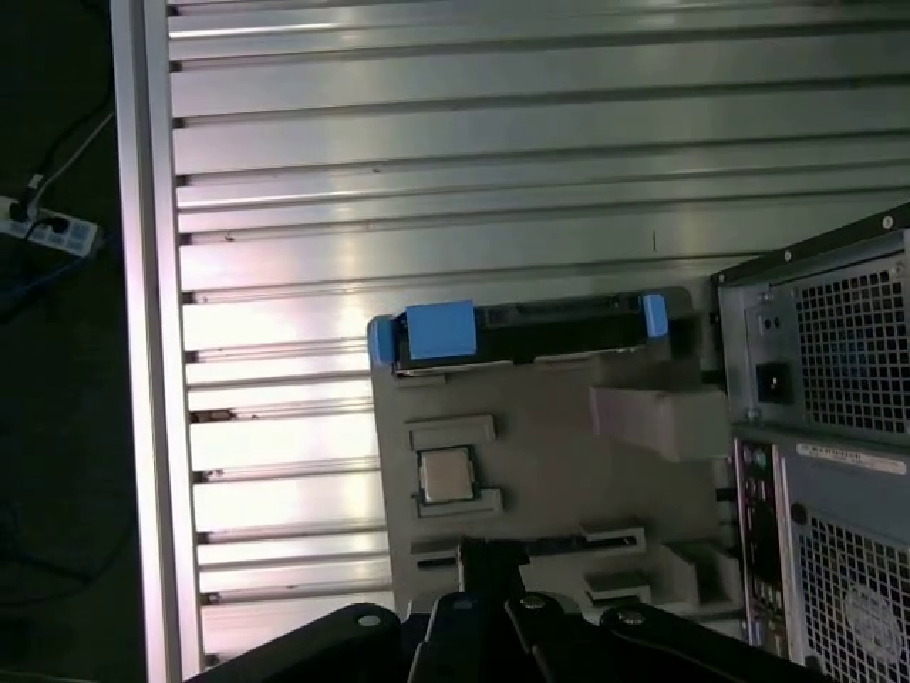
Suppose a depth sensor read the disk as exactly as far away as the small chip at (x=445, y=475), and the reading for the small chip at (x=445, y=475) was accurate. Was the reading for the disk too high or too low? too high
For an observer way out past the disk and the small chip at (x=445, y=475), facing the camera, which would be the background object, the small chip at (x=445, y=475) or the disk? the disk
